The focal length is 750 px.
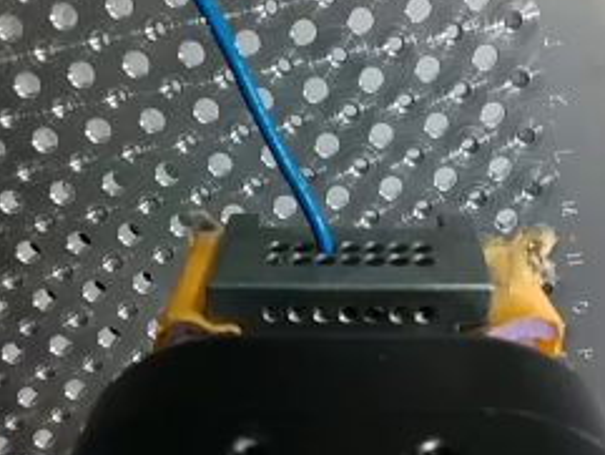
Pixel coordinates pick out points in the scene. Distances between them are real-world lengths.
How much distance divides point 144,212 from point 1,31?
0.261 ft

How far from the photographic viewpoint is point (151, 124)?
0.275m

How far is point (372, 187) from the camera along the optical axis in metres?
0.276

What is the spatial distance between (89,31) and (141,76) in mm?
23

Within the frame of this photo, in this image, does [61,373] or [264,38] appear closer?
[264,38]

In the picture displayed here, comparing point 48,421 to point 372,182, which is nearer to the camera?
point 372,182

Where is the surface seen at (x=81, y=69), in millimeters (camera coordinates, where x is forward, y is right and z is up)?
(271, -78, 56)

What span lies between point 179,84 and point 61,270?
0.089 meters

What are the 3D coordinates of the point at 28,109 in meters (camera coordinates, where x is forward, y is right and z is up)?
(0.277, -0.098, 0.042)

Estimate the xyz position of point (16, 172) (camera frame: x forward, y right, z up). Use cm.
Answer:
(28.5, -10.5, 2.0)

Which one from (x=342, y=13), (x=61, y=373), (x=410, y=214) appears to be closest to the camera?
(x=342, y=13)

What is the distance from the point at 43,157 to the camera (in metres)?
0.282

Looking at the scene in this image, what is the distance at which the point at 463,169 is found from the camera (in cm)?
27.1

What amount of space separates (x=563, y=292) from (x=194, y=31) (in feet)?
0.548

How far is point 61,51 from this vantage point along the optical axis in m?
0.269

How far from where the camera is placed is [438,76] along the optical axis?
26.1cm

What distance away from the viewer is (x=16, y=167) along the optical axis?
28.4 centimetres

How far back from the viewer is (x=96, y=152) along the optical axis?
0.280m

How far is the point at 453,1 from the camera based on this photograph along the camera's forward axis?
252mm

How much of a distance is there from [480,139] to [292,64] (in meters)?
0.072

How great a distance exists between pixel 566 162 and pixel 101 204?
6.78 inches

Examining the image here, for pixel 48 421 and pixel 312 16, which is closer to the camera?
pixel 312 16

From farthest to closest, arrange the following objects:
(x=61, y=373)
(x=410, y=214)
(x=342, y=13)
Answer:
1. (x=61, y=373)
2. (x=410, y=214)
3. (x=342, y=13)
